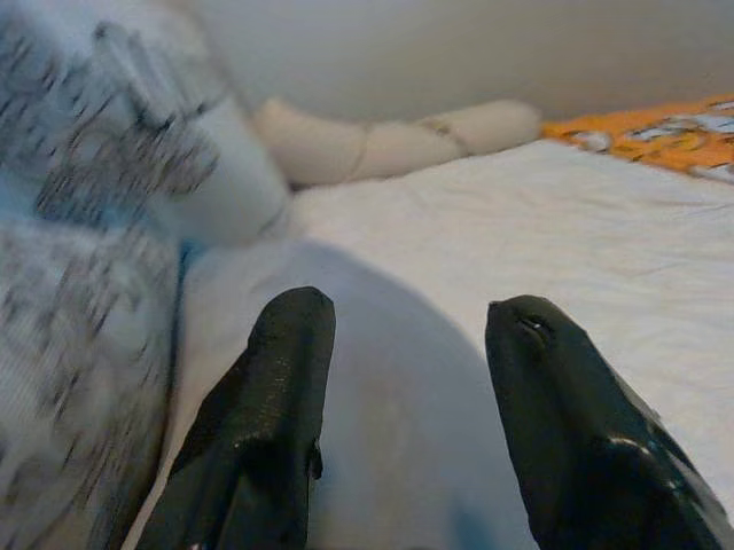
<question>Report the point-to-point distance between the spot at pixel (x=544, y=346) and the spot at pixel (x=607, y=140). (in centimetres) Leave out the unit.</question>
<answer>117.5</answer>
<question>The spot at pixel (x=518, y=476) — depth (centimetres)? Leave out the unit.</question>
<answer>8.1</answer>
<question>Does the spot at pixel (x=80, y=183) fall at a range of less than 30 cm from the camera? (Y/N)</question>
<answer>Y.</answer>
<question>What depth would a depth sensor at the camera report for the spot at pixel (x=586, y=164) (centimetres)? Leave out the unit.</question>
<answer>99.0</answer>
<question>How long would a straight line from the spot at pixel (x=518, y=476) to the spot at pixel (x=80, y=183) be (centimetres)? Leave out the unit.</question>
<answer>22.4</answer>
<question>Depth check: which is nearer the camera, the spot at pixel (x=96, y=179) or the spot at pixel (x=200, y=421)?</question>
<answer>spot at pixel (x=200, y=421)</answer>
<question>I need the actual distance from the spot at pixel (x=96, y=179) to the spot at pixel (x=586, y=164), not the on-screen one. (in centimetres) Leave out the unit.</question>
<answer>97.5</answer>
